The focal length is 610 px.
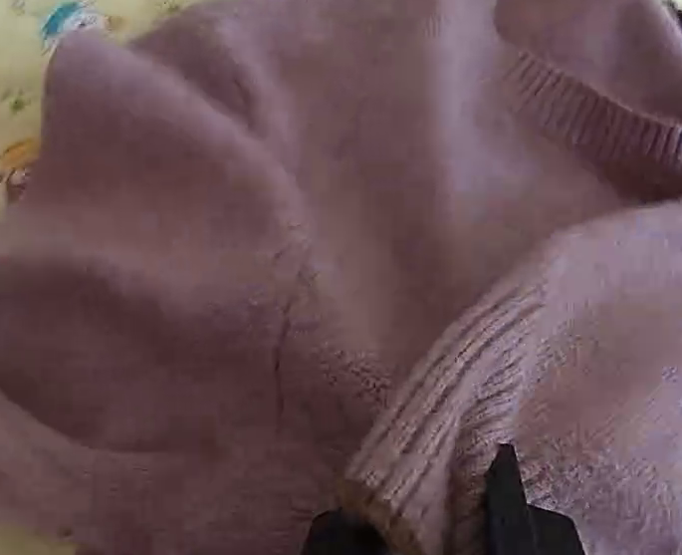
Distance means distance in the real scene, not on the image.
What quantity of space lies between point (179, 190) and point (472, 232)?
0.09 meters

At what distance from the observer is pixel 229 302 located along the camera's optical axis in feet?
0.51

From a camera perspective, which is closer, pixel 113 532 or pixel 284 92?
pixel 113 532

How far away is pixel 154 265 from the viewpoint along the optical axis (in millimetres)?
159

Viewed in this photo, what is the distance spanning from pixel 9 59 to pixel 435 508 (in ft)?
0.78

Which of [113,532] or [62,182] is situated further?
[62,182]

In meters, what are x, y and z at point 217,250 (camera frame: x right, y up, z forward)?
(-0.034, 0.007, 0.164)

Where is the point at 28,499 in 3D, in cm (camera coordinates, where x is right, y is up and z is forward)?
(-8.7, -5.7, 14.2)

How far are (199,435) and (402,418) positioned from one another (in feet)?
0.22

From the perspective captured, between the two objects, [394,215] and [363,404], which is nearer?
[363,404]

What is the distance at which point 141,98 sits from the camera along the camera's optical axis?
0.586 ft

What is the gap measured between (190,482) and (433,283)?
92 mm

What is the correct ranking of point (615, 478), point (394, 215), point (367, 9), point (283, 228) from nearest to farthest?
point (615, 478), point (283, 228), point (394, 215), point (367, 9)

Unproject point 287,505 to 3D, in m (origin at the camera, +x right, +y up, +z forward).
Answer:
(-0.015, -0.056, 0.143)

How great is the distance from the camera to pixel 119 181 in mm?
175

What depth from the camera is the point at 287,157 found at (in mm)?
193

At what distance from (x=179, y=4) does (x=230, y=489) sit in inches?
7.74

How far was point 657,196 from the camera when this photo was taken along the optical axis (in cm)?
21.3

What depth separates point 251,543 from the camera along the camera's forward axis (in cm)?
14.0

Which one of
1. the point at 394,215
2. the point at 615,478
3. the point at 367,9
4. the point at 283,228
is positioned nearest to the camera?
the point at 615,478

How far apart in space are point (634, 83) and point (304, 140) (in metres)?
0.14

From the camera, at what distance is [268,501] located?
144 mm

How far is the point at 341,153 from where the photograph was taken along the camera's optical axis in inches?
7.92
